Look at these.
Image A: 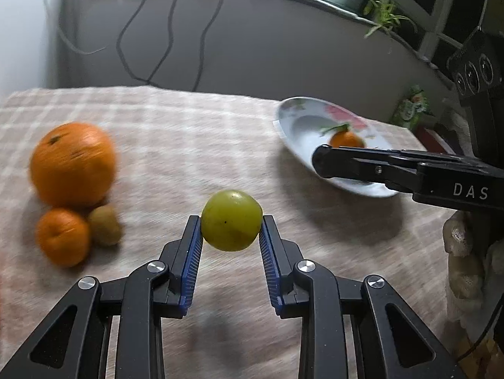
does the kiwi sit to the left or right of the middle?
Left.
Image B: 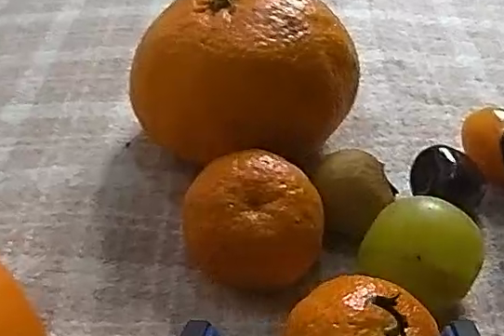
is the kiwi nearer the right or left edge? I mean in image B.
Right.
